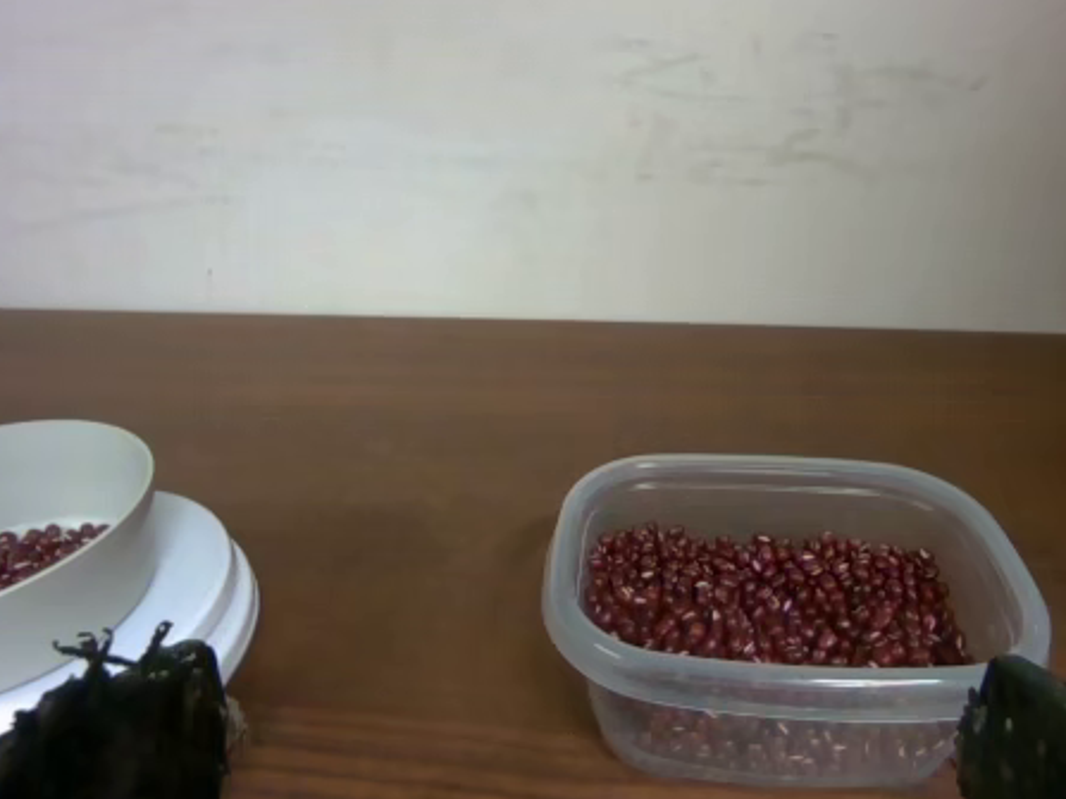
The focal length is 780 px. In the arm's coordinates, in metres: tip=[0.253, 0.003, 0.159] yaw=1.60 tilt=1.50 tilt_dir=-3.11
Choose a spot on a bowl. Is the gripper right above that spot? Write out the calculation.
Bowl: at (742, 723)
Where the gripper would land: below the image
Gap right in the image ≈ 0.041 m
Gap up in the image ≈ 0.095 m
Image right, in the arm's axes = (cos(yaw), sin(yaw)) = (cos(1.60), sin(1.60)) = (-0.029, 1.000)
Image up, in the arm's axes = (-sin(yaw), cos(yaw)) = (-1.000, -0.029)
Move = gap right × image right + gap up × image up = 0.041 × (-0.029, 1.000) + 0.095 × (-1.000, -0.029) = (-0.096, 0.038) m
Target = tip + move = (0.253, 0.003) + (-0.096, 0.038) = (0.157, 0.041) m
Distance to move = √((-0.096)² + 0.038²) = 0.103 m
Lined up (within 0.02 m)? 0.103 ≥ 0.02, so no
